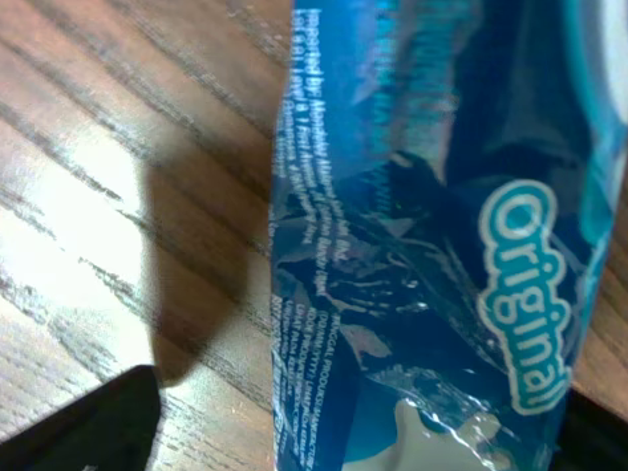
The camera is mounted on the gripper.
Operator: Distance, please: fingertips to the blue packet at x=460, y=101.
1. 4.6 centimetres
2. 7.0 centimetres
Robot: 2
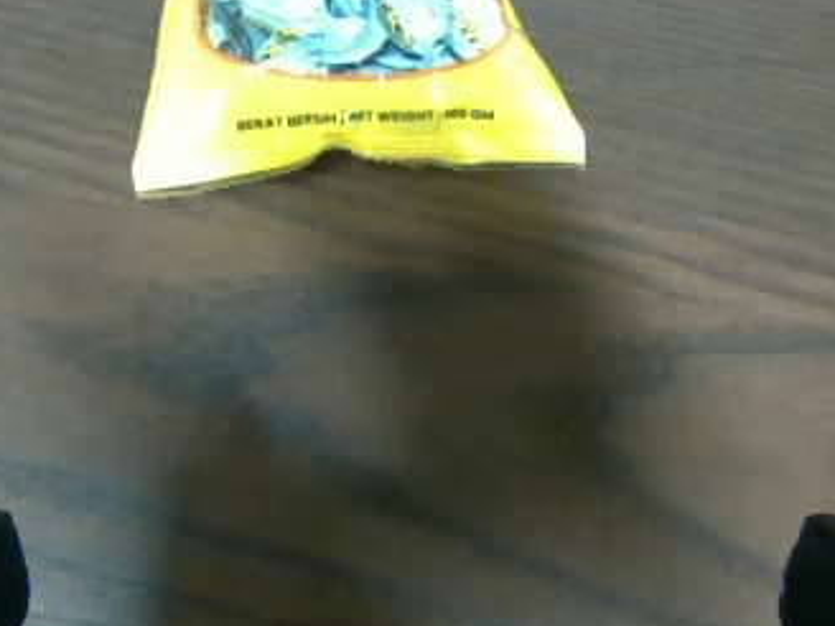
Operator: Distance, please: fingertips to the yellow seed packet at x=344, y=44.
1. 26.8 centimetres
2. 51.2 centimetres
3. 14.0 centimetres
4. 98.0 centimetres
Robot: 3
